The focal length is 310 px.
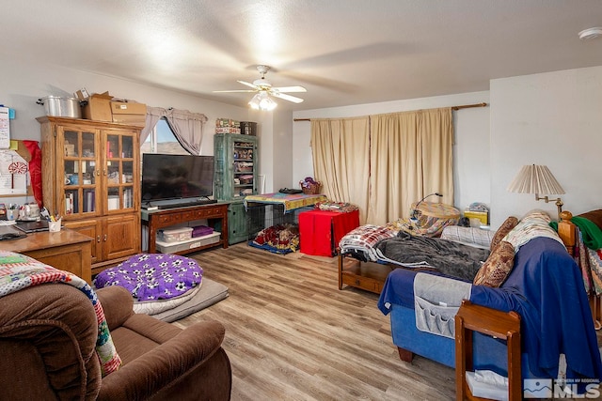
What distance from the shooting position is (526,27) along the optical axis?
7.91 feet

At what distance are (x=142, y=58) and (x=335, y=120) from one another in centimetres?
342

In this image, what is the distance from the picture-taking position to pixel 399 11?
216 centimetres

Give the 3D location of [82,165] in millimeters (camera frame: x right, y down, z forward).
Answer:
(-2415, -384, 3385)

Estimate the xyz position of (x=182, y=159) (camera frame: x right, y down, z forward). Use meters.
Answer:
(-1.77, -0.62, 4.56)

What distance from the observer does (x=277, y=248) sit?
4.84 meters

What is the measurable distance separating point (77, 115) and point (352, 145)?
13.3 feet

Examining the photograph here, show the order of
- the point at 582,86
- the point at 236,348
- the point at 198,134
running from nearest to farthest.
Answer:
the point at 236,348
the point at 582,86
the point at 198,134

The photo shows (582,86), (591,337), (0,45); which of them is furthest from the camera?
(582,86)

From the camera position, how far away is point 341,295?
10.7ft

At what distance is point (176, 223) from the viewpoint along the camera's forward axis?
445 cm

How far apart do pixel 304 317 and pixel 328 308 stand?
0.98ft

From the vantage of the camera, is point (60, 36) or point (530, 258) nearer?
point (530, 258)

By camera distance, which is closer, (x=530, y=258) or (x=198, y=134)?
(x=530, y=258)

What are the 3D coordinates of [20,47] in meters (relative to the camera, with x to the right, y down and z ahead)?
(-2.63, -1.44, 2.87)

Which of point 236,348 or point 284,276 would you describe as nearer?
point 236,348

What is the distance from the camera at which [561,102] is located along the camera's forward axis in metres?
3.41

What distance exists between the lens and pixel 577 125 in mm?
3340

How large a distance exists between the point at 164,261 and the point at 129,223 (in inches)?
34.6

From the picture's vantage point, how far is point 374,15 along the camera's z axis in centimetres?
222

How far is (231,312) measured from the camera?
2.91m

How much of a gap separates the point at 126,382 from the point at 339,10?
242 cm

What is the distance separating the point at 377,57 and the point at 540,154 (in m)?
2.21
